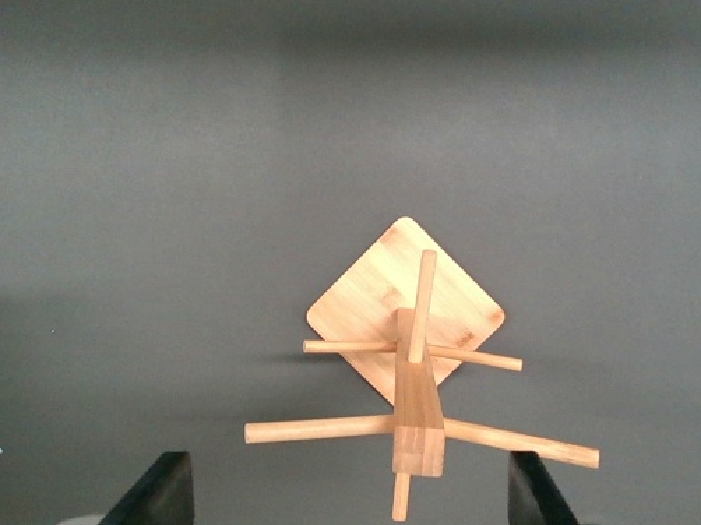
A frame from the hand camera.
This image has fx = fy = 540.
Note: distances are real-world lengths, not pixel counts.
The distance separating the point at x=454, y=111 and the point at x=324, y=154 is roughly 14.7 cm.
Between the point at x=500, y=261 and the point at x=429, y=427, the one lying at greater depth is the point at x=500, y=261.
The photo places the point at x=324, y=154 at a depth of 59.2 cm.
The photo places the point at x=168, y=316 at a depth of 61.9 cm.
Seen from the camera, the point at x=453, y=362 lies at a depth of 59.1 cm.
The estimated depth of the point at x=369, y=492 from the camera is 61.8 cm.
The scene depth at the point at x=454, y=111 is 57.8 cm.
